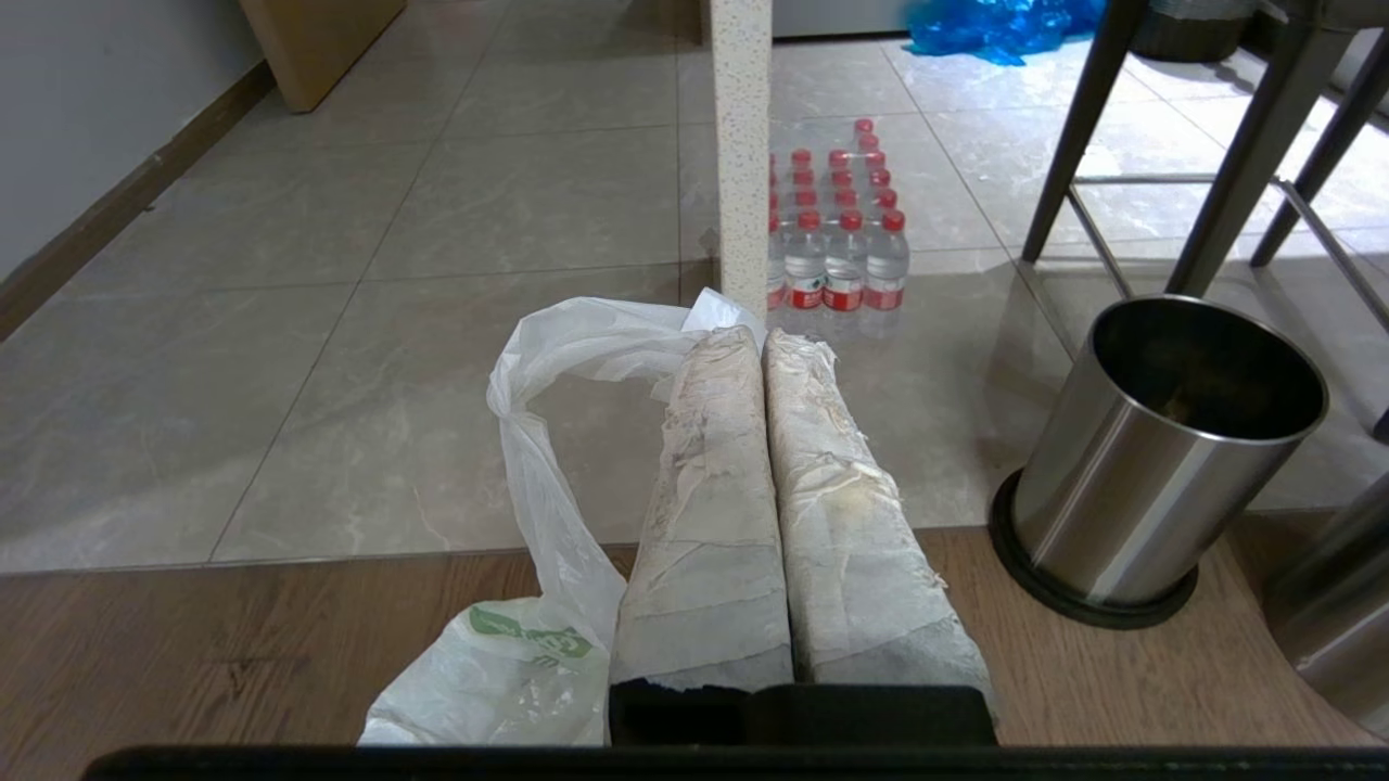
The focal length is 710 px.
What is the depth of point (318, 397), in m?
1.10
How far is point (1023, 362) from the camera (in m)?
1.08
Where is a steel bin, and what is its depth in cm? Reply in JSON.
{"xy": [1151, 457], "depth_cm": 62.7}
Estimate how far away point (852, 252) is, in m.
1.03
